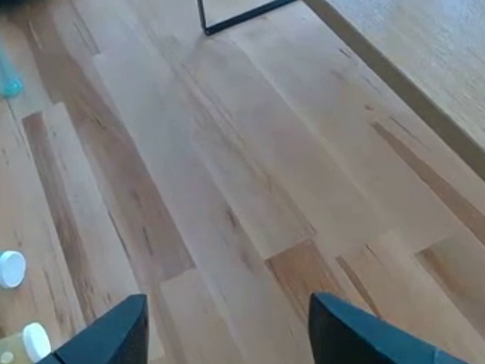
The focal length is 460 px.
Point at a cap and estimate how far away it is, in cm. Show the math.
Position in the image: (11, 263)
Endpoints: (10, 251), (10, 287)
Apparent size = 287 - 251 = 36 px
Physical size ≈ 2.7 cm
Distance = focal length · physical size / apparent size = 460 · 2.7 / 36 = 34.5 cm
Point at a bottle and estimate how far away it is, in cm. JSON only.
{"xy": [16, 352], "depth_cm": 30.9}
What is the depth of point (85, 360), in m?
0.071
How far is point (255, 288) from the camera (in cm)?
31.7
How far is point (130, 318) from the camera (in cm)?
8.9
